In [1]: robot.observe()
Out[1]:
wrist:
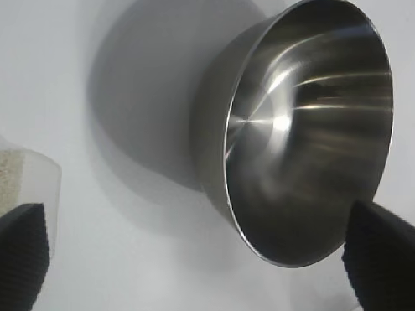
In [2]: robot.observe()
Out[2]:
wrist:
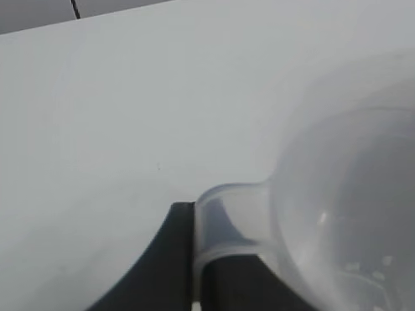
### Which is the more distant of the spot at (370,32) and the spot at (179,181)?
The spot at (370,32)

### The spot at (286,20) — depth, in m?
0.341 metres

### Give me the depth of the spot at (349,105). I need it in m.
0.265 metres

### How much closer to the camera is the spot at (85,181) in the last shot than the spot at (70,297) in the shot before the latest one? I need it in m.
0.105 metres

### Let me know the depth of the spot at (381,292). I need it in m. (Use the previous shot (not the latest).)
0.107 metres

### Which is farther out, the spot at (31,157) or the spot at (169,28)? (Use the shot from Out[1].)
The spot at (169,28)

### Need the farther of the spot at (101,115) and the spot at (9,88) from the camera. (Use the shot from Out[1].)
The spot at (101,115)

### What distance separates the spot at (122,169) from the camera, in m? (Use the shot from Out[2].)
0.244 metres

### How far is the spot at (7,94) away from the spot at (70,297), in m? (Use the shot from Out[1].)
0.163 metres

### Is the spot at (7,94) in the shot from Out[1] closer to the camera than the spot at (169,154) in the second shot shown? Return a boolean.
False

